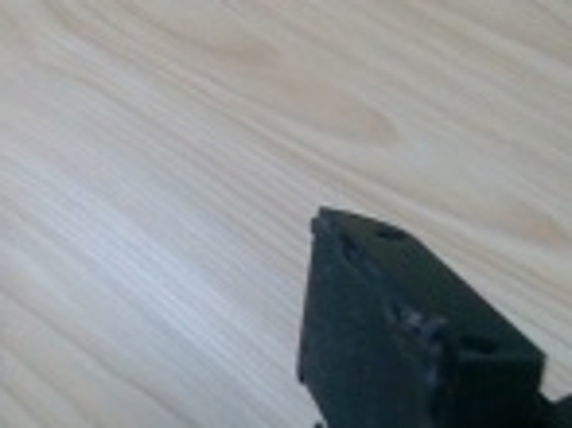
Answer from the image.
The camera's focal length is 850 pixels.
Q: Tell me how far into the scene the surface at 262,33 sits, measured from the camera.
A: The surface at 262,33 sits about 25.8 centimetres away.
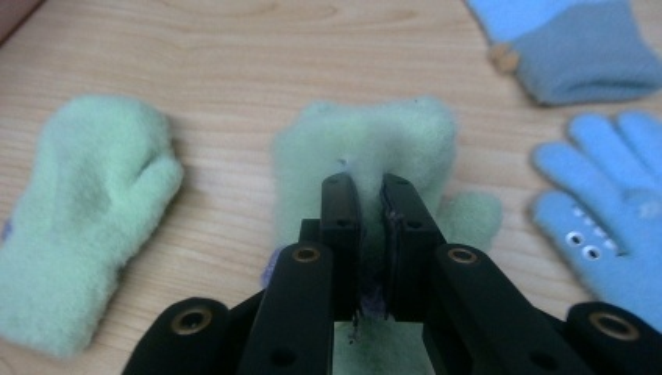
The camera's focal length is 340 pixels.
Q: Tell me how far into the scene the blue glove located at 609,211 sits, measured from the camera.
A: The blue glove located at 609,211 sits about 13.1 centimetres away.
